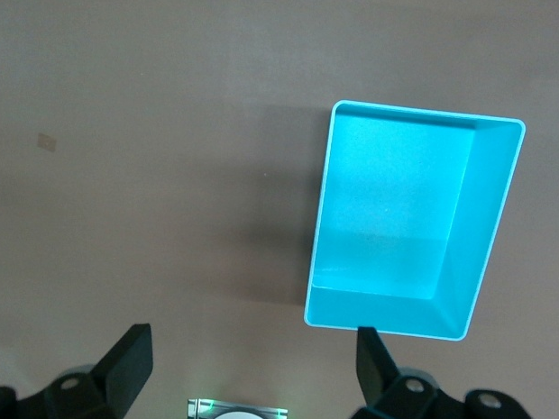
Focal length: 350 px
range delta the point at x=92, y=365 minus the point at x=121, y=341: 53.5 cm
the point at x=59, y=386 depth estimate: 10.4 cm
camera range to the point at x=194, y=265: 60.2 cm
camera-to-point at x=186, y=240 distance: 59.0 cm
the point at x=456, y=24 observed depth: 48.7 cm
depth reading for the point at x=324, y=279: 59.8 cm
